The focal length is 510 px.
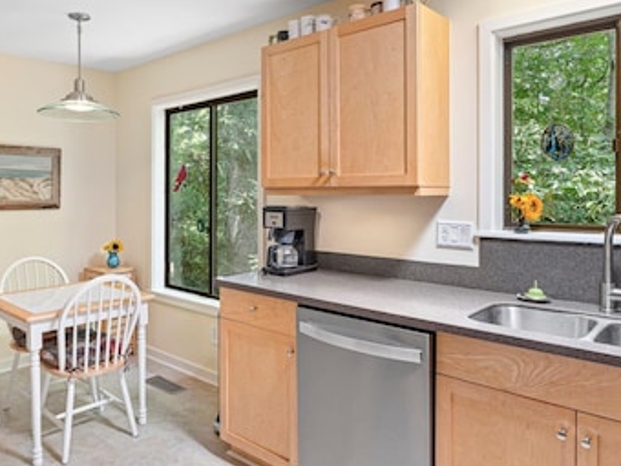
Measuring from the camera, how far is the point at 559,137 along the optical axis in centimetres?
219

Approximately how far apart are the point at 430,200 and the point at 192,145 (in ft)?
6.71

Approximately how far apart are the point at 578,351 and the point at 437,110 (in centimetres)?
115

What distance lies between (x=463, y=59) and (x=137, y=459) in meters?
2.43

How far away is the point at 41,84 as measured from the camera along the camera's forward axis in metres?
3.73

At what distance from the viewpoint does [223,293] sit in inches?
98.6

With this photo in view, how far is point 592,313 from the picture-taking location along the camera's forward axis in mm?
1940

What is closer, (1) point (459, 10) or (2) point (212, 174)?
(1) point (459, 10)

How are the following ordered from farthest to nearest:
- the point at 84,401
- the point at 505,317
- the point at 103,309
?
the point at 84,401 > the point at 103,309 > the point at 505,317

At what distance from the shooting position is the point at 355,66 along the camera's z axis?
2301 mm

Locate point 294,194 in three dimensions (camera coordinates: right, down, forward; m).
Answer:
(-0.10, -0.22, 2.80)

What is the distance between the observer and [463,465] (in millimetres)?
1800

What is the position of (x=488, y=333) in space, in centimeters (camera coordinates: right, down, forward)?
(54, 30, 167)

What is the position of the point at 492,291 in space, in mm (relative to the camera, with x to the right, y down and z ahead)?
(752, 238, 2291)

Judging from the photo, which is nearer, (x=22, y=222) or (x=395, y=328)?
(x=395, y=328)

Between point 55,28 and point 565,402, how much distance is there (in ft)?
10.6

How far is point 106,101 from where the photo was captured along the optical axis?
13.7ft

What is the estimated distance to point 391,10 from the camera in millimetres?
2212

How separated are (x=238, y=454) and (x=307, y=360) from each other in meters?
0.78

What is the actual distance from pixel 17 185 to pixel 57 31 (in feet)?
4.10

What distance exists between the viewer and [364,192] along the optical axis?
2.49 metres

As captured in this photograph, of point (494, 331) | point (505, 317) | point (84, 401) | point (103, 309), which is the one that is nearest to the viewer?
point (494, 331)

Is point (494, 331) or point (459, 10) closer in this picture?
point (494, 331)
